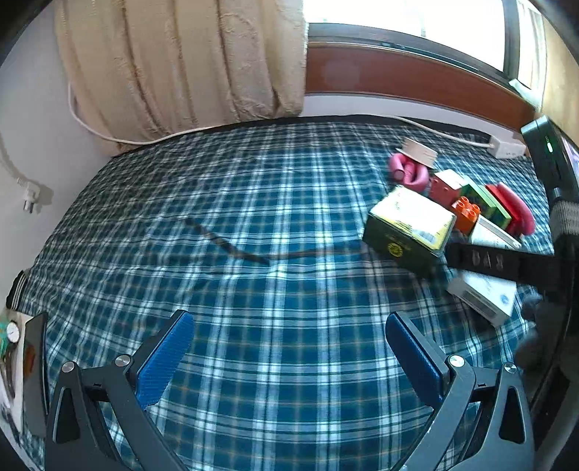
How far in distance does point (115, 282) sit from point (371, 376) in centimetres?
24.3

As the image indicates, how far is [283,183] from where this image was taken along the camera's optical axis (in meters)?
0.261

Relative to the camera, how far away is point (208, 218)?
229mm

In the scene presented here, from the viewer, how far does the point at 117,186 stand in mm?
313

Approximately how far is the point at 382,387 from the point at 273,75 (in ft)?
1.461

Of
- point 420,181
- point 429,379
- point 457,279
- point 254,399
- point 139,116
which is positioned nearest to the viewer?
point 429,379

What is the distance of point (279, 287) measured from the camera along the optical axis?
0.547 ft

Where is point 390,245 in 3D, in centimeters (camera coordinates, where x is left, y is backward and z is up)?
(-7.8, -16.4, -0.7)

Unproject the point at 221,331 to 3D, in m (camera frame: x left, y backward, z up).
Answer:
(0.048, -0.146, -0.068)

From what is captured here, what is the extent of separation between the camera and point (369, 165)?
27.5 cm

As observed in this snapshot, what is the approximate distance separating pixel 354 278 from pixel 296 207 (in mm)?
97

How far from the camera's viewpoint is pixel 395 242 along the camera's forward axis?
16.0 cm

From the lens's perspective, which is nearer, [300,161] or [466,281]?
[466,281]

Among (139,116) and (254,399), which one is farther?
(139,116)

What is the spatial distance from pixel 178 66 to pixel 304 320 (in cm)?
46.2

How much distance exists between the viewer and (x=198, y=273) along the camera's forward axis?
0.181 m

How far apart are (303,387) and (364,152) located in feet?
0.986

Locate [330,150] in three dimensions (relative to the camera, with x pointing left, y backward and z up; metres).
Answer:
(-0.060, -0.310, 0.123)

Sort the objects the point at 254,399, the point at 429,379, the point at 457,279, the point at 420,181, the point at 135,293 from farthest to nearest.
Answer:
the point at 420,181 > the point at 135,293 > the point at 457,279 > the point at 254,399 > the point at 429,379

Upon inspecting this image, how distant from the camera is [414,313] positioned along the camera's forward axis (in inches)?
5.51

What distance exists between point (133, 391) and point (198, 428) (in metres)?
0.087

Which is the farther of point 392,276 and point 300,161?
point 300,161

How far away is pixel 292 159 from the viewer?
30.1 cm
